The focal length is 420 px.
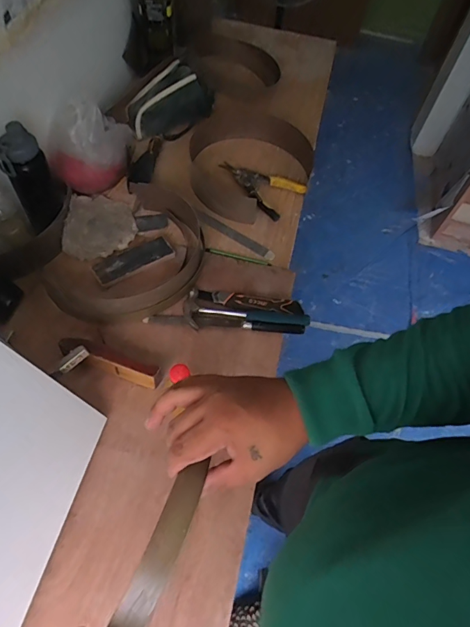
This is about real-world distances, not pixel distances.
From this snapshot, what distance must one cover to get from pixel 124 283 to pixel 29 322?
206mm

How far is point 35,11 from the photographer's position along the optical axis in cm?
79.0

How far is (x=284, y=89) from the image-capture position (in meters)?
1.33

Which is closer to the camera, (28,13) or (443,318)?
(443,318)

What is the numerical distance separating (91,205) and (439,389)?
35.86 inches

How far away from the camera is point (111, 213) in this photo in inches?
39.55

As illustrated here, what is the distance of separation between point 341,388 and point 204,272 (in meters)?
0.64

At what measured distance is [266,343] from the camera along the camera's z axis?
85.2 centimetres

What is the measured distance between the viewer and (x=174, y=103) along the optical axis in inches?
45.31

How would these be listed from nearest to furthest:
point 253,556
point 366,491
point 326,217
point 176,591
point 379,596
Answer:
point 379,596 → point 366,491 → point 176,591 → point 253,556 → point 326,217

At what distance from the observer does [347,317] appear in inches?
65.52

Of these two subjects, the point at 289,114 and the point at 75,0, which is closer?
the point at 75,0

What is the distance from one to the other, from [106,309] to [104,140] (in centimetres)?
41.0

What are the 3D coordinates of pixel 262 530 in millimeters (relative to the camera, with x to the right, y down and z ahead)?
(80, 629, 1208)

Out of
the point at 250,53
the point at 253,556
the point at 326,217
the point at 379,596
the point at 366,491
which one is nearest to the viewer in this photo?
the point at 379,596

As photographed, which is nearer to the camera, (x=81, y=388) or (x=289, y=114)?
(x=81, y=388)

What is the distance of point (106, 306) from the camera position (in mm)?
820

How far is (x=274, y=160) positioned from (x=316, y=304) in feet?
2.18

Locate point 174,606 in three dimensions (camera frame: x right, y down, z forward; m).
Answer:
(-0.090, 0.436, 0.620)

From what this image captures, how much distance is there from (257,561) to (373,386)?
1065 mm

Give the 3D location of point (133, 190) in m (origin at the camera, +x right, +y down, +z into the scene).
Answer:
(-0.256, -0.310, 1.044)

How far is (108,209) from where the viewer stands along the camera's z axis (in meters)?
1.01

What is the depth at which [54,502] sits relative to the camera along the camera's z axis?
0.64 meters
